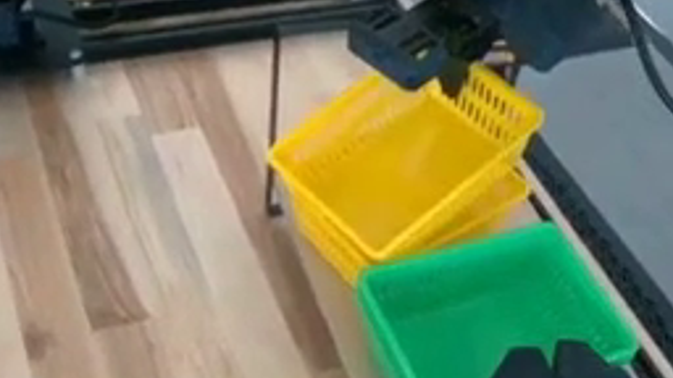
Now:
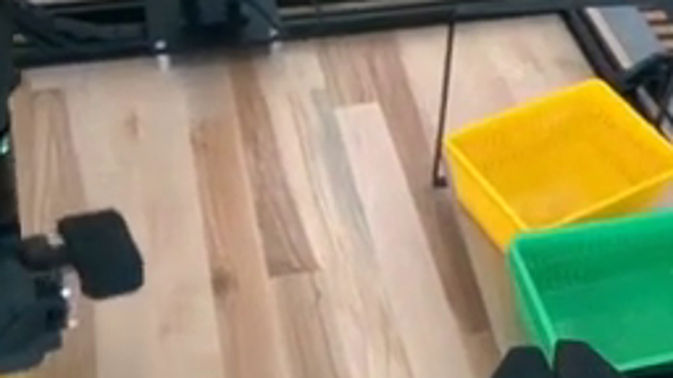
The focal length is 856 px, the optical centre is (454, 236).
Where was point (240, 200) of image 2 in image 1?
[50, 247]
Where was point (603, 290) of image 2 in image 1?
[456, 315]
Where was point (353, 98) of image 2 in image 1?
[171, 124]
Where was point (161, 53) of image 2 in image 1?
out of view
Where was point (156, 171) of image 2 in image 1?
out of view
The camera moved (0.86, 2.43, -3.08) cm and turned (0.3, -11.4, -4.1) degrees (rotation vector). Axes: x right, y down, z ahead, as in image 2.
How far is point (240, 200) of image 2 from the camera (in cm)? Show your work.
Match in image 1: (50, 247)
Lens distortion: small
Corrected for the turn = (50, 247) rotated by (-0.3, 11.4, 4.1) degrees = (243, 229)
Shift in y = 229 − 200 = 29 px
Pixels from centre = 229 − 236 = -7 px
Depth = (focal length × move down − pixels from centre × move ahead) / shift = (856 × 2.43 − (-7) × (-3.08)) / 29 = (2080.08 − 21.56) / 29 = 2058.52 / 29 = 71.0 cm
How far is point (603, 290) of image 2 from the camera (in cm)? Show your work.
Match in image 1: (456, 315)
Lens distortion: small
Corrected for the turn = (456, 315) rotated by (-0.3, 11.4, 4.1) degrees = (623, 327)
Shift in y = 327 − 290 = 37 px
Pixels from centre = 327 − 236 = 91 px
Depth = (focal length × move down − pixels from centre × move ahead) / shift = (856 × 2.43 − 91 × (-3.08)) / 37 = (2080.08 − (-280.28)) / 37 = 2360.36 / 37 = 63.8 cm
